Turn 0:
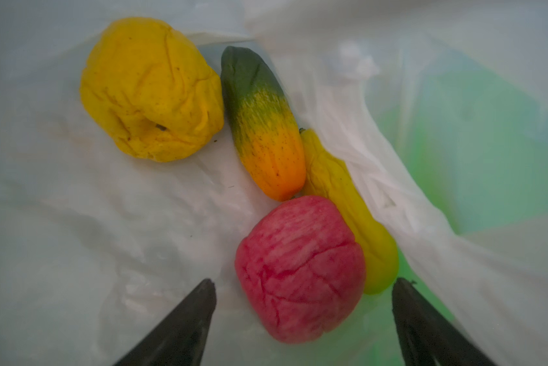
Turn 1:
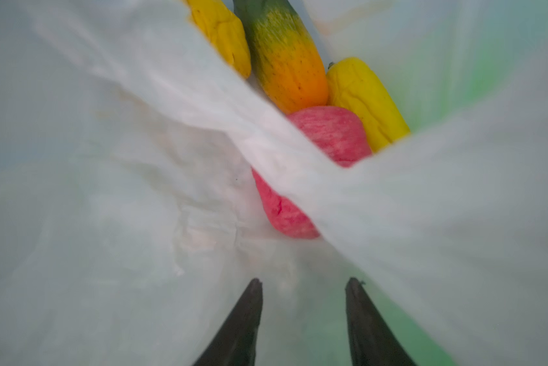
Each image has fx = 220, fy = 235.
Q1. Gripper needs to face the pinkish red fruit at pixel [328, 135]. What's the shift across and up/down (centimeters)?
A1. Right 1.5 centimeters and up 4.9 centimeters

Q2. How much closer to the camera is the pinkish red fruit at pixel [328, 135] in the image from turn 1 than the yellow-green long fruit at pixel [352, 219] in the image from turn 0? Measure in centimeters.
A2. 2.3 centimeters

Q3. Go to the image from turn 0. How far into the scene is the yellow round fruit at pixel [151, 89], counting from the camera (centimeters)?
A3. 10.8 centimeters

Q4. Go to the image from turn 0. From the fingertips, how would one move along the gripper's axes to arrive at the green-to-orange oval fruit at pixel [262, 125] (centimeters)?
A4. Left 2.3 centimeters, up 4.7 centimeters and forward 7.2 centimeters

